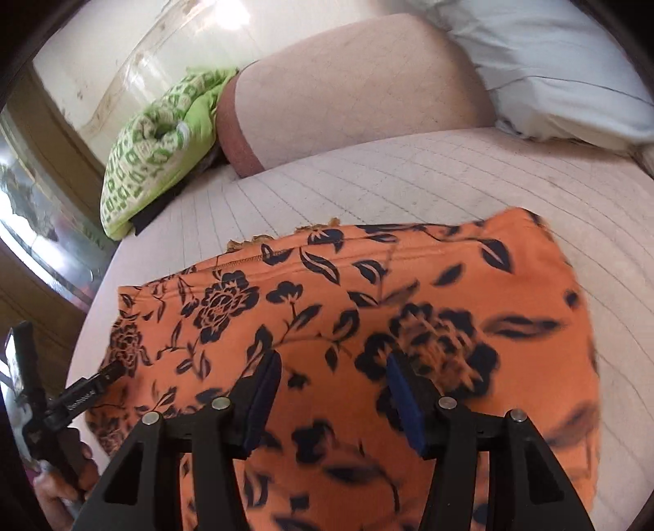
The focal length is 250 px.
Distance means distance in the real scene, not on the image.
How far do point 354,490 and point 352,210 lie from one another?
0.744 feet

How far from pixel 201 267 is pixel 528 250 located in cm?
28.2

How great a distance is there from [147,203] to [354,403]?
591 millimetres

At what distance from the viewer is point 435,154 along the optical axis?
24.6 cm

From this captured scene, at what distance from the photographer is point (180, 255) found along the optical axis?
34.4cm

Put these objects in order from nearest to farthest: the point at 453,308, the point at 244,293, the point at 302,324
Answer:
1. the point at 453,308
2. the point at 302,324
3. the point at 244,293

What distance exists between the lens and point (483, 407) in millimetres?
91

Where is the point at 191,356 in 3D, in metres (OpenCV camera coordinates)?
(-0.114, 0.056, 0.179)

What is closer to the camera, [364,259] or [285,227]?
[364,259]

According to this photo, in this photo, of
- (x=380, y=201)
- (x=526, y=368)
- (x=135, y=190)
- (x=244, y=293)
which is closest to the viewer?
(x=526, y=368)

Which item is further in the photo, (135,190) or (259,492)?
(135,190)

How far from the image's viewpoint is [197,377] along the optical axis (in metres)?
0.166

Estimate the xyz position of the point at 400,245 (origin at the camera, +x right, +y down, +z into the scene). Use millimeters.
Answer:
(47, -28, 165)

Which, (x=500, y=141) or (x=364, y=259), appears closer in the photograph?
(x=364, y=259)

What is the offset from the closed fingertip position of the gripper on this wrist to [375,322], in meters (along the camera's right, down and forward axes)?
(0.025, -0.016, 0.018)

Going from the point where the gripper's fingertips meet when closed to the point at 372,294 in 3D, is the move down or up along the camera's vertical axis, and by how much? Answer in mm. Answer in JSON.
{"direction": "up", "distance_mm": 32}

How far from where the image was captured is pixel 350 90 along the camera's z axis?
29.1cm

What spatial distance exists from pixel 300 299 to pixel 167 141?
1.311ft

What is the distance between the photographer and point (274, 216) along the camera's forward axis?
0.290m

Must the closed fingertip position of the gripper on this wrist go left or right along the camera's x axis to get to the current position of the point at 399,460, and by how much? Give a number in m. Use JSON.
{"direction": "right", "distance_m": 0.031}

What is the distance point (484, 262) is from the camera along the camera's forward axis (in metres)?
0.135

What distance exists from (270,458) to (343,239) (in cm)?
15.7

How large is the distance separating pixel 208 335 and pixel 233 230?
0.566ft

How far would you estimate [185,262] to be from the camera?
32.3 centimetres

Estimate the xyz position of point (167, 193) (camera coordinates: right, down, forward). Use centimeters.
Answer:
(-38.4, -22.2, 47.5)

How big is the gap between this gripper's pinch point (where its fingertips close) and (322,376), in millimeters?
14

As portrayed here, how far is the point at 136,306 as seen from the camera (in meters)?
0.261
